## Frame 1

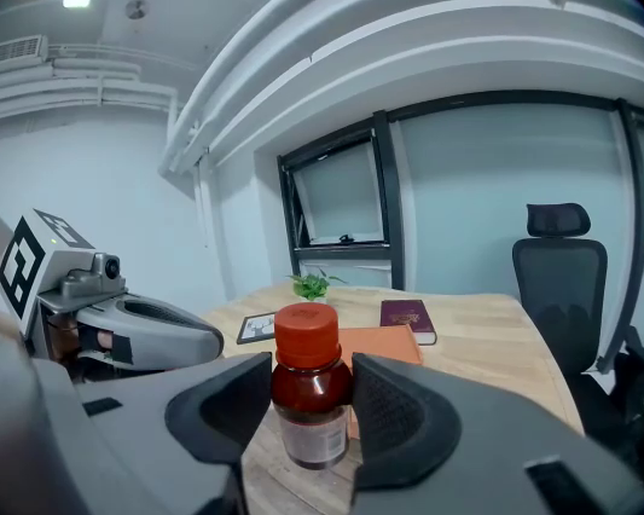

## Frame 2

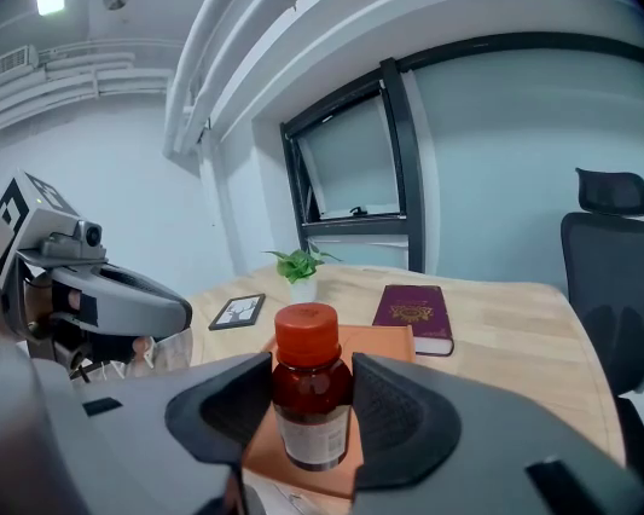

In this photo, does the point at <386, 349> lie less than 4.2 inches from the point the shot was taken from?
no

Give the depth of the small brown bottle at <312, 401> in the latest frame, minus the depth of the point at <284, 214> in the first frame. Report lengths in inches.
-60.8

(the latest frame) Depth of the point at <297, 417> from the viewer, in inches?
2.9

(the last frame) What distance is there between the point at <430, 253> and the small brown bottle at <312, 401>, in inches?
42.7

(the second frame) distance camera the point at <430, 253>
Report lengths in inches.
37.8

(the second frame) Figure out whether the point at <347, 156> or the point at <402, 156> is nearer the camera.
point at <402, 156>

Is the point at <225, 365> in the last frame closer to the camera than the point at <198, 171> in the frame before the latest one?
yes

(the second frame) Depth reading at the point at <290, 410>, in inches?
3.0

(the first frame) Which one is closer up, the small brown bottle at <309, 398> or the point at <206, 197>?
small brown bottle at <309, 398>

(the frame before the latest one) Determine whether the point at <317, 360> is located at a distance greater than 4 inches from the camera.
no

